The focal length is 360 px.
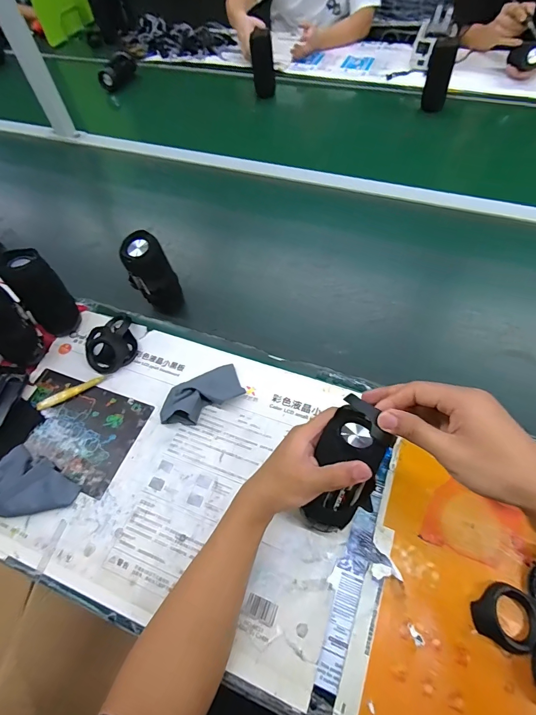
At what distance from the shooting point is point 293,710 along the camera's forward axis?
1.195 ft

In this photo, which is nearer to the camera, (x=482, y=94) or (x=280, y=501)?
(x=280, y=501)

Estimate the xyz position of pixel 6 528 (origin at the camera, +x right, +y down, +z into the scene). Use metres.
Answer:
(-0.344, 0.224, 0.469)

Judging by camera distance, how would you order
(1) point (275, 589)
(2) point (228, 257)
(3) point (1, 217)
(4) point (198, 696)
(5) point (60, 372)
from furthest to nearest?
(3) point (1, 217), (2) point (228, 257), (5) point (60, 372), (1) point (275, 589), (4) point (198, 696)

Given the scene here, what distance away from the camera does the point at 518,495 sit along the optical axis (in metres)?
0.277

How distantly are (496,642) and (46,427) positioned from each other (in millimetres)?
638

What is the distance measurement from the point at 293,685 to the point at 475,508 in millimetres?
291

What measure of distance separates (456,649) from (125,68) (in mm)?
1720

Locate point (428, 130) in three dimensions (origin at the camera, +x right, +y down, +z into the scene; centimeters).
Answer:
(55.0, -77.6, 122.5)

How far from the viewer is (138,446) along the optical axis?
52.2 cm

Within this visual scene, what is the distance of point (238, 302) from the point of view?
72.0 cm

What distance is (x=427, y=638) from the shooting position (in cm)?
38.5

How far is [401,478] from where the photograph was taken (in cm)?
47.5

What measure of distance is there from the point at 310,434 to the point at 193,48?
1627 millimetres

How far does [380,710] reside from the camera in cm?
35.9

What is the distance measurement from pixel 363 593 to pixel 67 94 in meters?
1.958

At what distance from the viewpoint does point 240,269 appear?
788mm

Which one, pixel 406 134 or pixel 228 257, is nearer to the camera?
pixel 228 257

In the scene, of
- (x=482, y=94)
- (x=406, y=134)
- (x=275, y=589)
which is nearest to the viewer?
(x=275, y=589)

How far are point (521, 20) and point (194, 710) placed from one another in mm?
1702

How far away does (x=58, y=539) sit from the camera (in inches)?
18.11

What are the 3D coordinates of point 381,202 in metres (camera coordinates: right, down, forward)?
(0.302, -0.412, 0.953)

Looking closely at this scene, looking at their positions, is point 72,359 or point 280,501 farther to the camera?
point 72,359
